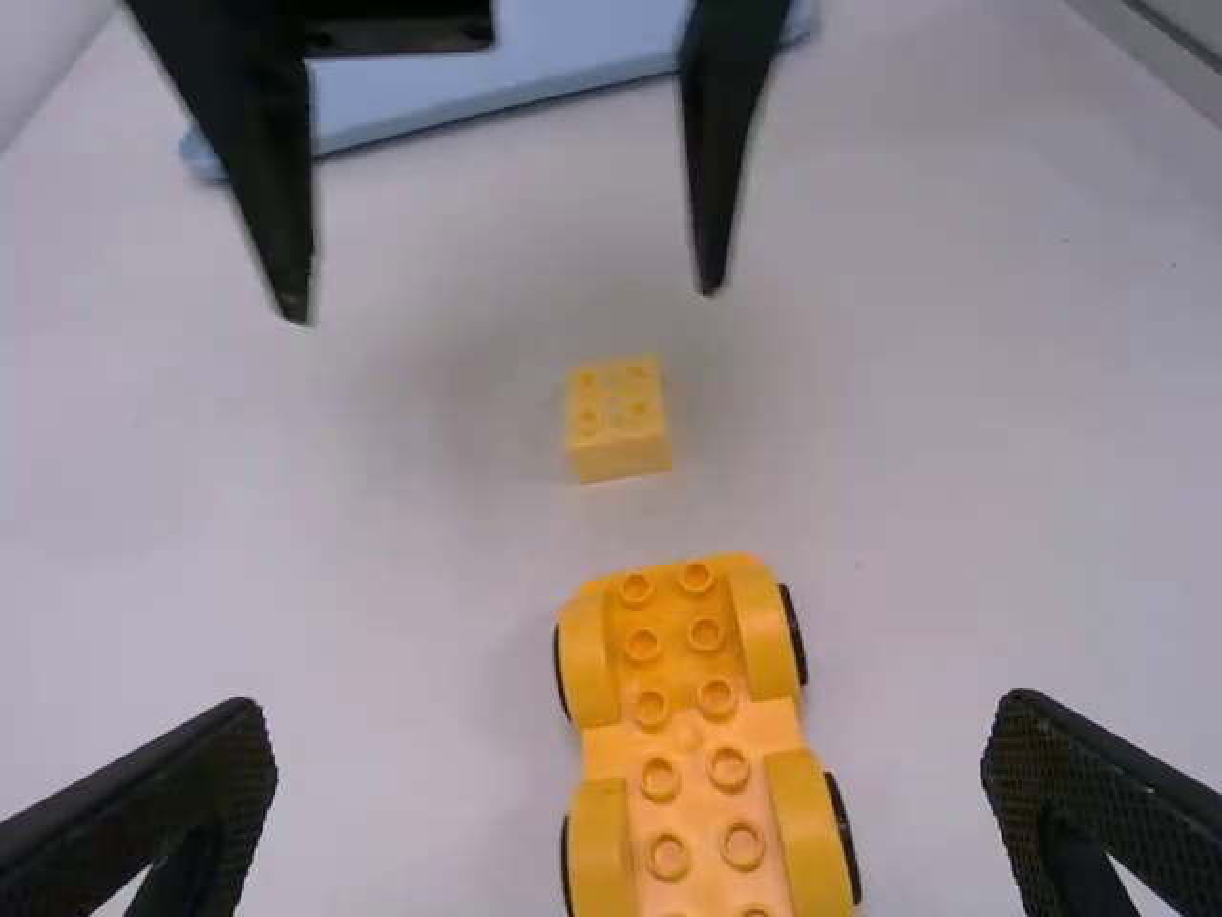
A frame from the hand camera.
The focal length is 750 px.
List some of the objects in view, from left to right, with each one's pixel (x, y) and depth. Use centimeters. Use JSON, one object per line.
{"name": "light blue tray", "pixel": [545, 48], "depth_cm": 43.1}
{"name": "yellow toy block", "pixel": [615, 423], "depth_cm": 23.6}
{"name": "yellow toy car base", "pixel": [701, 793], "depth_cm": 16.4}

